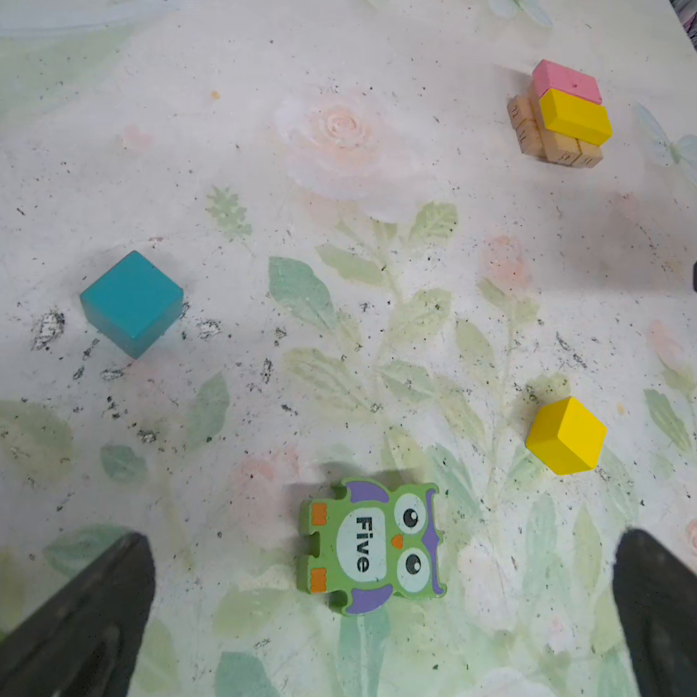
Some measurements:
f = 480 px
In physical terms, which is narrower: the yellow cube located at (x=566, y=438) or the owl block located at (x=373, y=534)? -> yellow cube
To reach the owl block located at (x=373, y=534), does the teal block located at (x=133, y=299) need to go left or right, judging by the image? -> right
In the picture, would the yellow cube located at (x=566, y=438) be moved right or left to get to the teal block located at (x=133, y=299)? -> left
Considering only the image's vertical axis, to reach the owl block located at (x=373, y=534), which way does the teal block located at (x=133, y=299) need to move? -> down
